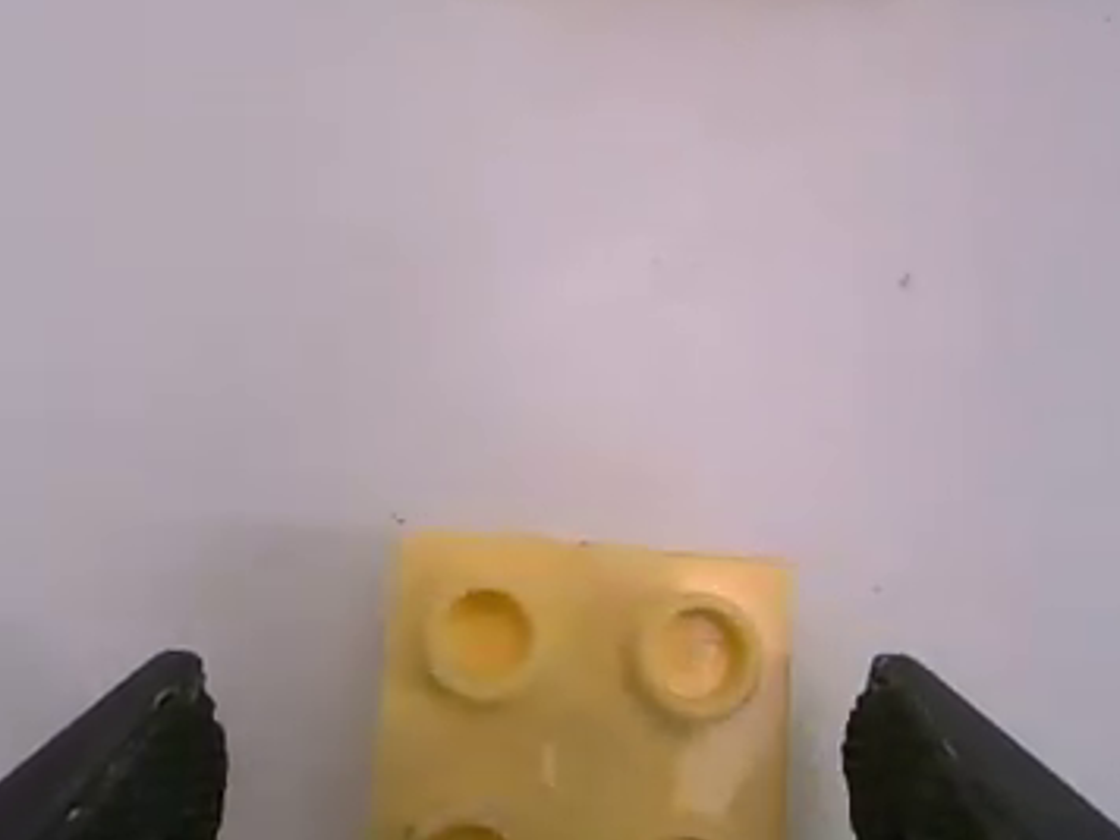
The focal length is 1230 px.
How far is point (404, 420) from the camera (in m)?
0.12
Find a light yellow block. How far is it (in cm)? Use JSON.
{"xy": [577, 778], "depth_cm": 9.3}
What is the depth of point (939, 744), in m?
0.08
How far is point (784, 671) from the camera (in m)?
0.10
